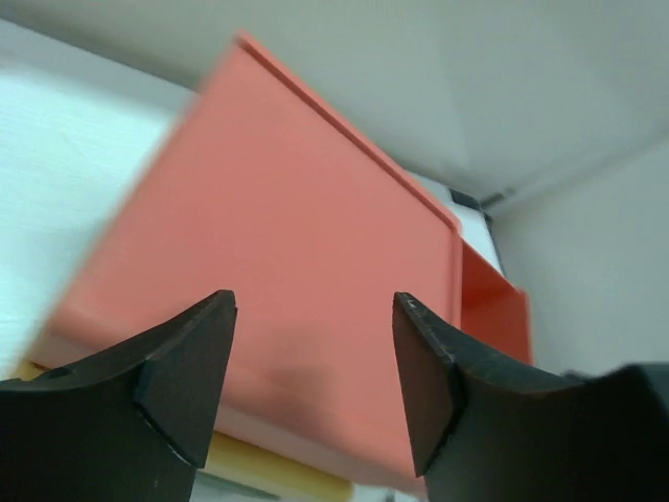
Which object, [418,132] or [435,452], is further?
[418,132]

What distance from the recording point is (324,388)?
18.2 centimetres

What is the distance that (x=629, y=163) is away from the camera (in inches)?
30.53

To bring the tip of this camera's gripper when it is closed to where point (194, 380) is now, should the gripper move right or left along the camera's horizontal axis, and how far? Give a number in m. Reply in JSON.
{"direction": "left", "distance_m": 0.029}

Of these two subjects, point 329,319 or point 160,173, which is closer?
point 160,173

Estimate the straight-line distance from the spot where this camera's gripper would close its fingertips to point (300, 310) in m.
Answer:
0.04

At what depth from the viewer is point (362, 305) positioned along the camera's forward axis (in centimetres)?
21.5

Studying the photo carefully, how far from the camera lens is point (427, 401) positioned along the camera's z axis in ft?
0.33

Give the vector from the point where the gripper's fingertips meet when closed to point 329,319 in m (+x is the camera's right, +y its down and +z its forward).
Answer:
(0.007, 0.014, 0.048)

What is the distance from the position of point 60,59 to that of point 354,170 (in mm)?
347

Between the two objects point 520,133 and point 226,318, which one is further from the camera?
point 520,133

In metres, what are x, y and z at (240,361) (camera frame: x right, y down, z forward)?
(-0.034, 0.042, 0.160)

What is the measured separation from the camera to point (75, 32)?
41.6 centimetres

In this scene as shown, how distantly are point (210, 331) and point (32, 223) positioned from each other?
0.976 feet

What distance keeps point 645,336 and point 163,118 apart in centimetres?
86.0

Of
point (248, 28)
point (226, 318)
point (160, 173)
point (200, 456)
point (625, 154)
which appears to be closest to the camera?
point (200, 456)

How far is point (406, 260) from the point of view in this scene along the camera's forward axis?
0.25 metres

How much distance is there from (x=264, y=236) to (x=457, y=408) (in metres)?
0.13

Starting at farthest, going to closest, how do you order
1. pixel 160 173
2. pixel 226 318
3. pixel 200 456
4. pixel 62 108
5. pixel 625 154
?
pixel 625 154 > pixel 62 108 > pixel 160 173 > pixel 226 318 > pixel 200 456

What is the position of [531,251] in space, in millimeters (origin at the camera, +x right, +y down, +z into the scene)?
(455, -8, 906)

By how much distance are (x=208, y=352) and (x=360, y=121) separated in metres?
0.55

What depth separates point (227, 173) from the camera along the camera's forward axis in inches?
7.34

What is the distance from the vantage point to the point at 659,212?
2.412 feet

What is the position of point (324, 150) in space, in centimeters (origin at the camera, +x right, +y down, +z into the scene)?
(-0.1, -6.1, 23.7)

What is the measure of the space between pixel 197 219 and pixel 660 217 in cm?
86.7

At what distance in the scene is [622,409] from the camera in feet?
0.13

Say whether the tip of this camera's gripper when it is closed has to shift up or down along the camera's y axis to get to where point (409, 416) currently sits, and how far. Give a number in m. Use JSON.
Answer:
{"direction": "down", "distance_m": 0.031}
